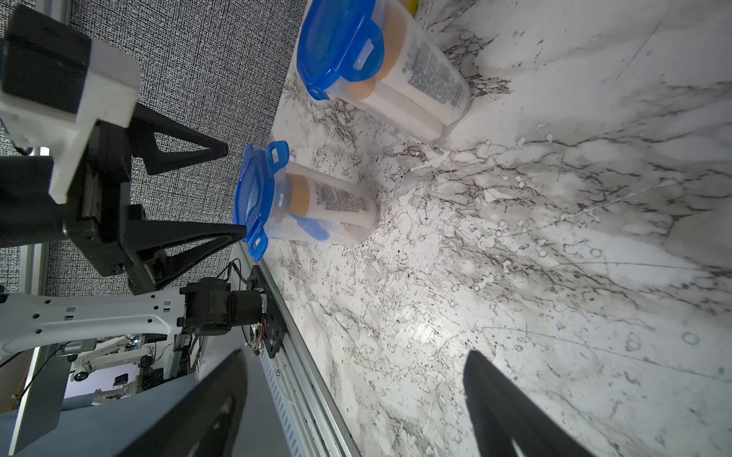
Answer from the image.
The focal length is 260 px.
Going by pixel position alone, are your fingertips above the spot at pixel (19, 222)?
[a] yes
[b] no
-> [b] no
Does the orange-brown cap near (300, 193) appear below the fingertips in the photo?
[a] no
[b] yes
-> [a] no
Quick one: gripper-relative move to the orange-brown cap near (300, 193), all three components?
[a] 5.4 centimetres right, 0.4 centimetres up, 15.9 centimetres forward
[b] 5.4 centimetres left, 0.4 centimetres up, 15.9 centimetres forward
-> [b] 5.4 centimetres left, 0.4 centimetres up, 15.9 centimetres forward
